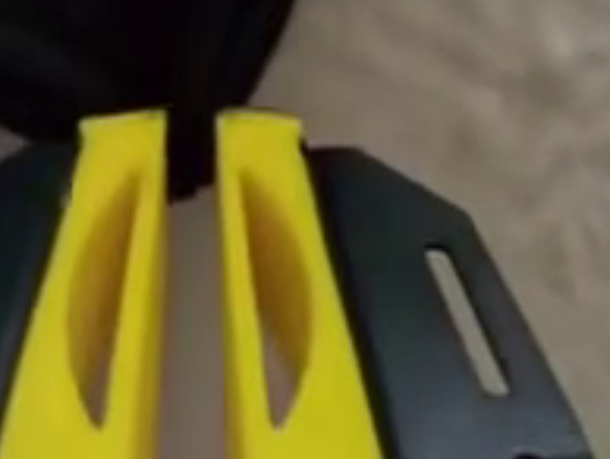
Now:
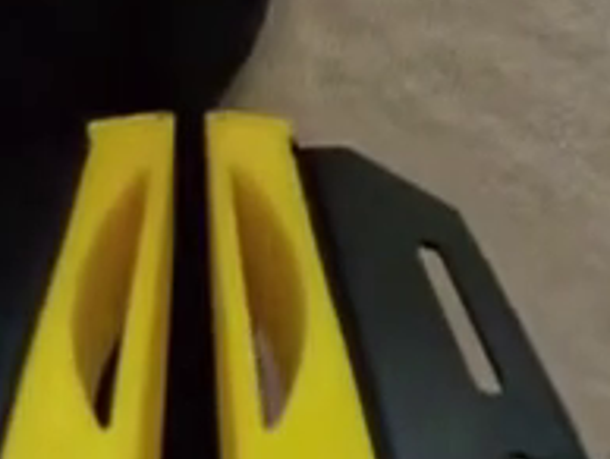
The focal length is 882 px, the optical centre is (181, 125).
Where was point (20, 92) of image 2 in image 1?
out of view
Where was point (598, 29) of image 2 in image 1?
out of view
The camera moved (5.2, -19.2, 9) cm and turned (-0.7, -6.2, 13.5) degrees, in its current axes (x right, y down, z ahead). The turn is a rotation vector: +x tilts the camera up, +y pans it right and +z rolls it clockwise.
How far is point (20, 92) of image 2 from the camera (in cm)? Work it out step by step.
Match in image 1: out of view, so can't triangulate
Depth ≈ 20.6 cm
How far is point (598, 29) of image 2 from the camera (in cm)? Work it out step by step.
Match in image 1: out of view, so can't triangulate
Depth ≈ 21.7 cm
